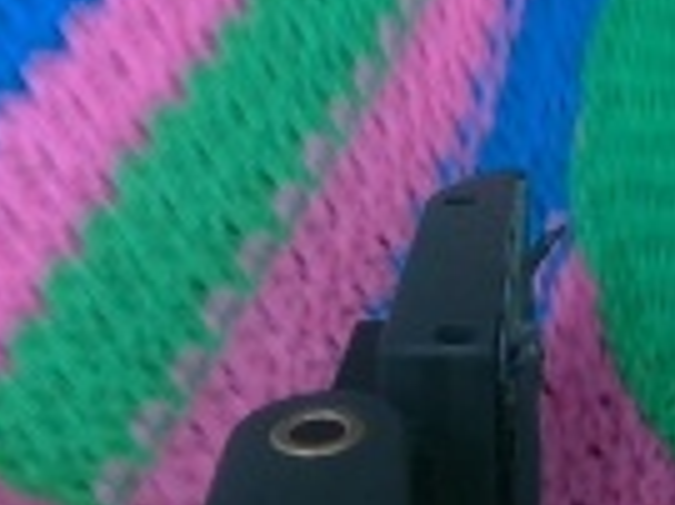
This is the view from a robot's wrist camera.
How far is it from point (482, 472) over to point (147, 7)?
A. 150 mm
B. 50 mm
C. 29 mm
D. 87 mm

D

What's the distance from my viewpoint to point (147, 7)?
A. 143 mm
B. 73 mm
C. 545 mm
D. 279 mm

A

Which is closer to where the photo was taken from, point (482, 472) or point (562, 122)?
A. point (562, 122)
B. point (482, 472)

B

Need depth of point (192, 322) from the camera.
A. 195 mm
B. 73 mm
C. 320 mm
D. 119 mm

D

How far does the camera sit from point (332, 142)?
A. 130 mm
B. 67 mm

A

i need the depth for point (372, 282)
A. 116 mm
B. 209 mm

A

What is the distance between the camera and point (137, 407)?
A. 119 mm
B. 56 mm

A

